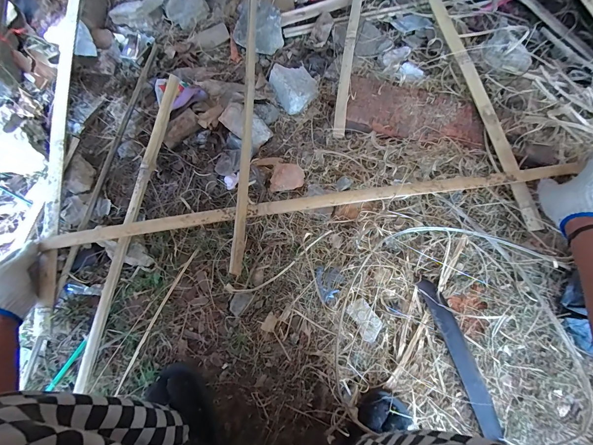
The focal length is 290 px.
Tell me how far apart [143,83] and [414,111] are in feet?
1.93

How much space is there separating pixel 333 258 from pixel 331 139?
0.25 metres

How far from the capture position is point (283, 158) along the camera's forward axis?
24.44 inches

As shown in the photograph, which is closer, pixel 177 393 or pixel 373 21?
pixel 177 393

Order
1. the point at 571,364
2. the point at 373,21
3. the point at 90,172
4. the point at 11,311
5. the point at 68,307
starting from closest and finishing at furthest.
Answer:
1. the point at 11,311
2. the point at 571,364
3. the point at 68,307
4. the point at 90,172
5. the point at 373,21

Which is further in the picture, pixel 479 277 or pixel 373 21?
pixel 373 21

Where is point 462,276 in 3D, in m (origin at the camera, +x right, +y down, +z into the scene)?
(0.295, 0.096, 0.524)

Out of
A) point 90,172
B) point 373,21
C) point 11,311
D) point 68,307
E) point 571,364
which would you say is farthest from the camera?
point 373,21

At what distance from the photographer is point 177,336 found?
0.53 m

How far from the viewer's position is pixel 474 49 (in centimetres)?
62.4

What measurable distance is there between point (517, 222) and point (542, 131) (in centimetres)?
17.8

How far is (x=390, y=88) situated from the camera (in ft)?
2.00

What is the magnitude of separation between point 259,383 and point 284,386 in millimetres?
44

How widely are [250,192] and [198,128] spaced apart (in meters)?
0.20

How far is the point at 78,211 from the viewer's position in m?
0.58

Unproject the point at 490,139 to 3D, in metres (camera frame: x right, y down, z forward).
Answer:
(0.366, -0.157, 0.554)

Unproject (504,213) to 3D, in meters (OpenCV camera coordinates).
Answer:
(0.385, -0.016, 0.545)

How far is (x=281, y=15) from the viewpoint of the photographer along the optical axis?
68.9 centimetres

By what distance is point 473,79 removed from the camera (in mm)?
585

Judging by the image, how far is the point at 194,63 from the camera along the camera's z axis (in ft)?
2.23

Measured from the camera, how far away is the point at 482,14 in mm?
692

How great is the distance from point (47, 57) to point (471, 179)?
0.92 meters

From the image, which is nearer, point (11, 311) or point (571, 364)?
point (11, 311)
